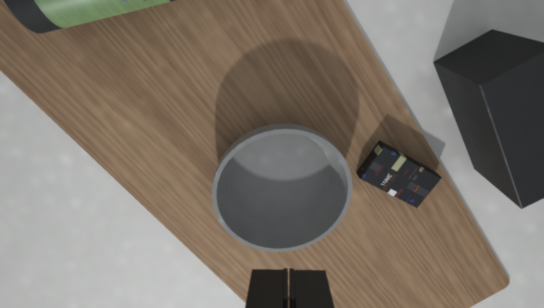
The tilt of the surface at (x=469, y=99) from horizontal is 90°.
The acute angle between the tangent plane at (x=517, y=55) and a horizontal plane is 90°.
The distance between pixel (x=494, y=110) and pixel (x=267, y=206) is 0.19 m.
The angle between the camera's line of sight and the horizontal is 65°.
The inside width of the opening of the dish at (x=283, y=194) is 0.10 m.
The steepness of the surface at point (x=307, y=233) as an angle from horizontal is 82°.
